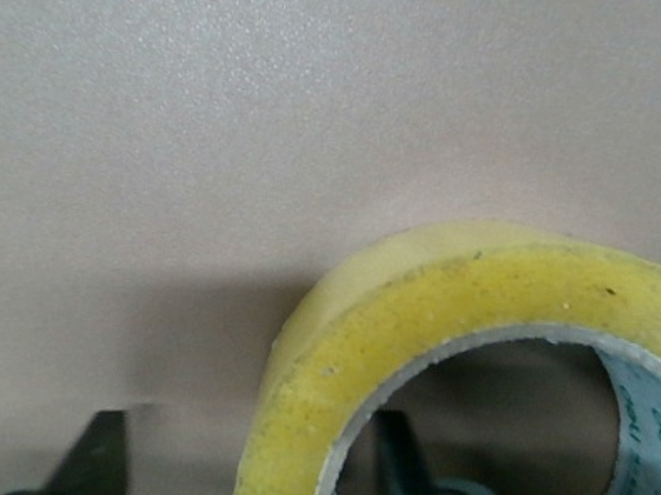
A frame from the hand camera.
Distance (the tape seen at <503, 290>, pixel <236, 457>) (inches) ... 3.4
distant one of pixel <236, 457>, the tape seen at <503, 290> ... pixel <236, 457>
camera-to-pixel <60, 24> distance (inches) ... 6.0
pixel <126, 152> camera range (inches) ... 6.2
